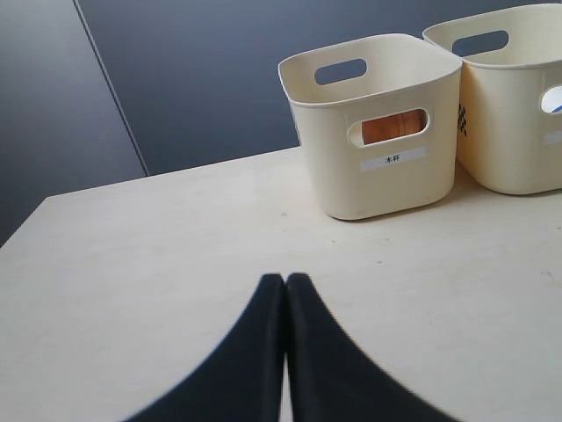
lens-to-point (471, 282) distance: 39.0 cm
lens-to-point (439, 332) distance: 35.0 cm
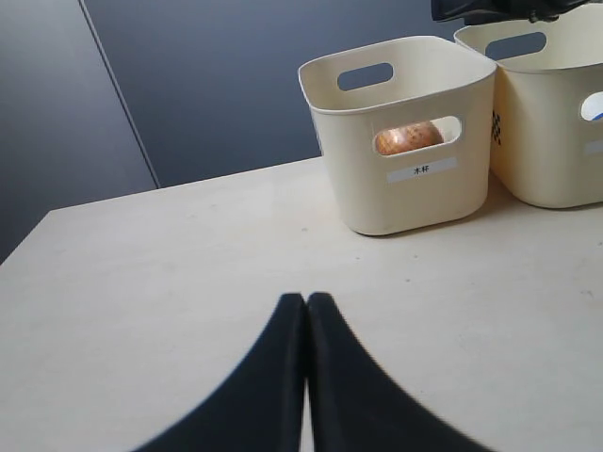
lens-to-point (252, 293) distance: 46.8 cm
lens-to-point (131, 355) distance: 42.6 cm
